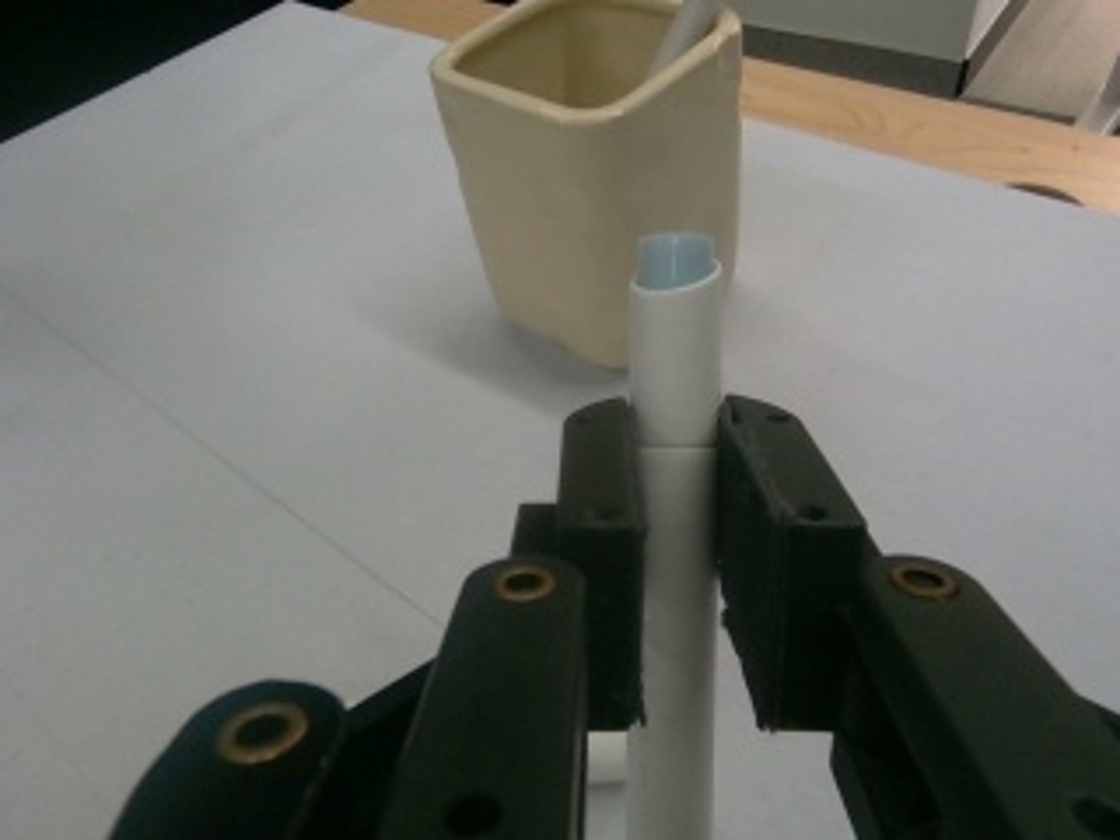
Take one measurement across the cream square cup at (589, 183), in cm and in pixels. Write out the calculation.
Real span ≈ 9.4 cm
Endpoints: (460, 183), (736, 183)
Span in pixels = 736 - 460 = 276 px
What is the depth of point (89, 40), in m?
0.710
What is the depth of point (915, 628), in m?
0.063
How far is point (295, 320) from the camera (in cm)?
33.3
